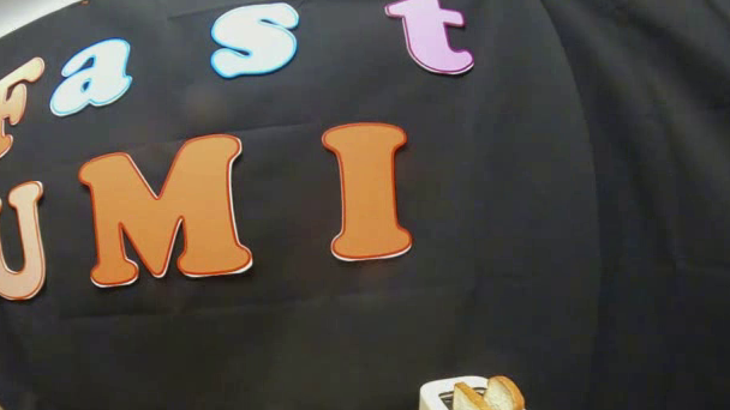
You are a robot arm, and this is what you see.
Operator: Does the spot at pixel column 590, row 263 sit beyond the 100cm mark from the camera? Yes or no?
Robot: No
Operator: Need depth of the spot at pixel column 120, row 46 from the camera. Use a full sentence.
Robot: The range from the camera to the spot at pixel column 120, row 46 is 69.1cm.
Operator: what depth is the spot at pixel column 322, row 85 at
Use a full sentence.
Robot: The estimated depth of the spot at pixel column 322, row 85 from the camera is 76.7cm.
Operator: How far is the spot at pixel column 590, row 263 to the spot at pixel column 84, row 333? Use a full sentence.
Robot: Going straight from the spot at pixel column 590, row 263 to the spot at pixel column 84, row 333 covers 115.5cm.
